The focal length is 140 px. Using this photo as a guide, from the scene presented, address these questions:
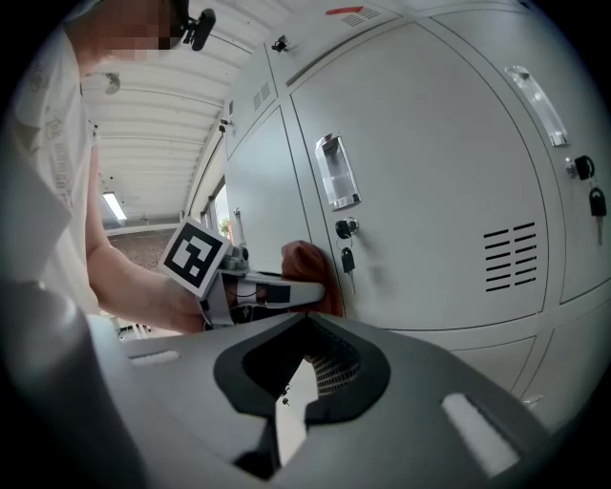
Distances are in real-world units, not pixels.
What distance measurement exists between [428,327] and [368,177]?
18.3 cm

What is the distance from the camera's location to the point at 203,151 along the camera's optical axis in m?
1.768

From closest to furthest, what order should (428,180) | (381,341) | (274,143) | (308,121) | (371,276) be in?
(381,341) → (428,180) → (371,276) → (308,121) → (274,143)

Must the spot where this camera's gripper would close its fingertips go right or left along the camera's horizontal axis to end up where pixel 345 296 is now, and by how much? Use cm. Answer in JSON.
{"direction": "right", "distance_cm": 6.1}

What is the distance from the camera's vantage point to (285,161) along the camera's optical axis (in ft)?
0.745

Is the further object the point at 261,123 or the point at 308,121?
the point at 261,123

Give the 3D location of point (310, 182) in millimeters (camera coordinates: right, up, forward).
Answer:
(7, 88, 200)

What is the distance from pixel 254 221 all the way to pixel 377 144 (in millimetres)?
272

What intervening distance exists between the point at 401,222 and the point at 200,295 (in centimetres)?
21.1

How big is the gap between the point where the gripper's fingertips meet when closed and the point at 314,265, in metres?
0.079

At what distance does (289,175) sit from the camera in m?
0.225

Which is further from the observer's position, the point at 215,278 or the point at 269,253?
the point at 269,253

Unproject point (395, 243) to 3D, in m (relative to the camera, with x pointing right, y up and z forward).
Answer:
(0.095, 0.000, 0.139)

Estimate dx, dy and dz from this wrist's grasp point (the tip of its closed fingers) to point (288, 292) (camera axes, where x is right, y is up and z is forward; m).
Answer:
(-0.012, -0.003, 0.051)

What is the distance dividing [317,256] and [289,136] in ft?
0.682

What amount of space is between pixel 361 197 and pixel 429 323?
0.537 feet

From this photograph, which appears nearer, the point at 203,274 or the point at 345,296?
the point at 203,274

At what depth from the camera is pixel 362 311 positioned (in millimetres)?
172

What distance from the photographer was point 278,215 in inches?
10.06

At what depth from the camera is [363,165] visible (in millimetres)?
149

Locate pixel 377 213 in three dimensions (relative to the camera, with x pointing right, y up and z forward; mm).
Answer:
(79, 33, 148)

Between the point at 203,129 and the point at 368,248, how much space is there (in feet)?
8.404

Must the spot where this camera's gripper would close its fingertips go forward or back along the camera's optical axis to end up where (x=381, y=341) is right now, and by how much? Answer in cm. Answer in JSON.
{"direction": "back", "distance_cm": 3.9}

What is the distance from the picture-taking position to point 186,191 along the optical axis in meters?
2.738

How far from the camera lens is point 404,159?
0.119 metres

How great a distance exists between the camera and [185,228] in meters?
0.125

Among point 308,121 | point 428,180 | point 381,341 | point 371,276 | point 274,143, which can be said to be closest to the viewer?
point 381,341
